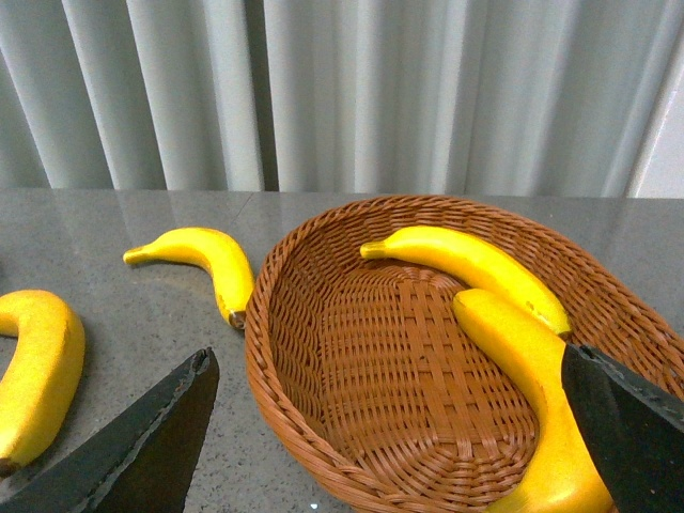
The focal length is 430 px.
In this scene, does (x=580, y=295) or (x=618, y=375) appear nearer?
(x=618, y=375)

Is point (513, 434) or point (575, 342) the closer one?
point (513, 434)

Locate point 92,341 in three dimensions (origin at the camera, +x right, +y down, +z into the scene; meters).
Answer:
(-0.203, 0.065, 0.342)

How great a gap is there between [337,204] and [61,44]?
1.410ft

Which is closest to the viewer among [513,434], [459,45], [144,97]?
[513,434]

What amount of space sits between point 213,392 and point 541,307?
0.872 feet

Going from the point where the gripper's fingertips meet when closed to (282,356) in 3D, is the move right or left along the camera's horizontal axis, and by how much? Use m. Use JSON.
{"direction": "left", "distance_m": 0.046}

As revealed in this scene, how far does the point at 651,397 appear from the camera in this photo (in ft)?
0.25

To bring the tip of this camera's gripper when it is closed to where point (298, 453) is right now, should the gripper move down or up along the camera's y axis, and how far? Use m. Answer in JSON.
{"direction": "down", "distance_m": 0.060}

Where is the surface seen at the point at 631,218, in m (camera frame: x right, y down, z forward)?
(0.380, -0.057, 0.556)

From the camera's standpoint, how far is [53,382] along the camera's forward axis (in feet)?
0.87

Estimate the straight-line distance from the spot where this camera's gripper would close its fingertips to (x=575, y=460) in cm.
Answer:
14.9

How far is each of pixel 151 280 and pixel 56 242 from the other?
0.564 feet

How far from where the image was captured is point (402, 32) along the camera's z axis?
0.55 meters

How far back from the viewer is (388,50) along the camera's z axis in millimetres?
550

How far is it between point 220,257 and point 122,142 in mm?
362

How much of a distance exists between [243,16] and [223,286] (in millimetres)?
372

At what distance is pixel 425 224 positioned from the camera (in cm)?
42.2

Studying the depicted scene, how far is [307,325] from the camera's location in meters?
0.33

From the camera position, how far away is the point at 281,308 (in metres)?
0.30

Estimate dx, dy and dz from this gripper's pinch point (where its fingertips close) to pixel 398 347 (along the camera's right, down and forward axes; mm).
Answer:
(33, 42, 217)

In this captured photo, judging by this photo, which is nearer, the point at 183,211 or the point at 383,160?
the point at 183,211

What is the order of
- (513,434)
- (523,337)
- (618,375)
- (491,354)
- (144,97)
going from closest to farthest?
(618,375) → (513,434) → (523,337) → (491,354) → (144,97)

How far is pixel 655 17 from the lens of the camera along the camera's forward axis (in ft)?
1.68

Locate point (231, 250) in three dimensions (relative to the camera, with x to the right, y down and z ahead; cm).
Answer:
(-10.4, -1.0, 39.8)

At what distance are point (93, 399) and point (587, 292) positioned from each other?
36.0cm

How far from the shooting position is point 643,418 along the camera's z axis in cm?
7.6
